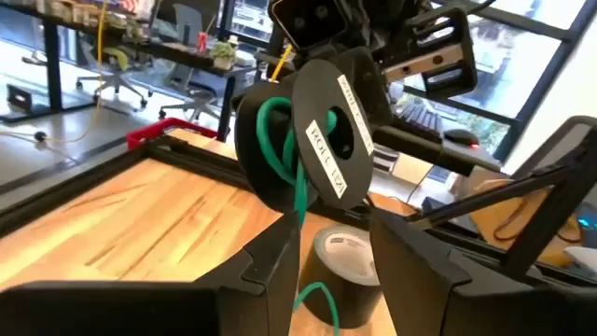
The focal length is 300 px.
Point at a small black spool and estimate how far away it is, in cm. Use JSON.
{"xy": [318, 93], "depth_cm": 12.6}
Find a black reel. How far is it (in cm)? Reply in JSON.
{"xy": [334, 155], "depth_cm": 12.8}
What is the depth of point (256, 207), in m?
0.54
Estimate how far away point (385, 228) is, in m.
0.09
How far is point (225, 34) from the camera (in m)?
3.23
